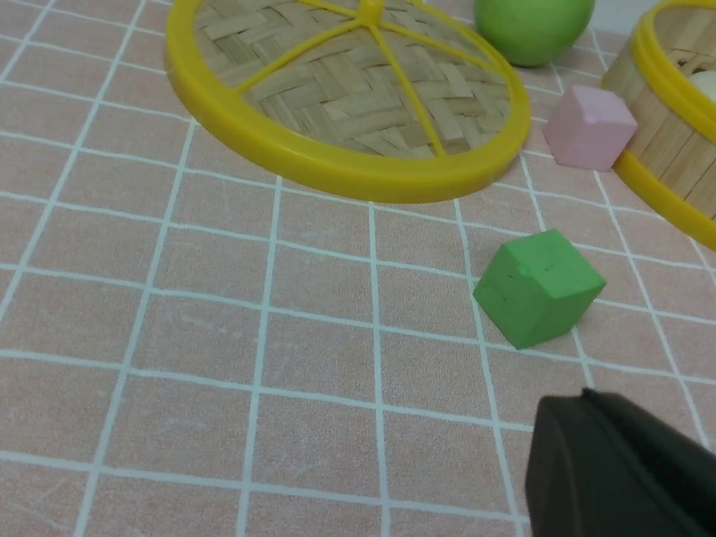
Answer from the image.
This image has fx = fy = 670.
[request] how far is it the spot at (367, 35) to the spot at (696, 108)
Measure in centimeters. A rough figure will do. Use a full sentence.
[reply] The spot at (696, 108) lies at a distance from the spot at (367, 35) of about 18 centimetres.
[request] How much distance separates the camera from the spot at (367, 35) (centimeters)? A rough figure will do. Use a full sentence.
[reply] In this image, the depth of the spot at (367, 35) is roughly 38 centimetres.
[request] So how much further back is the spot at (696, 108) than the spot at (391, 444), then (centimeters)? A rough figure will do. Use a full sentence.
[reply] The difference in camera distance, the spot at (696, 108) minus the spot at (391, 444), is 14 centimetres.
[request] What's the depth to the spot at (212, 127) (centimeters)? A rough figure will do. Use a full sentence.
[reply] The distance from the camera to the spot at (212, 127) is 34 centimetres.
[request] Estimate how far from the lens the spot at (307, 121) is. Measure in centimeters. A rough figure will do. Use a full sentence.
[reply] Along the camera's viewing axis, the spot at (307, 121) is 34 centimetres out.
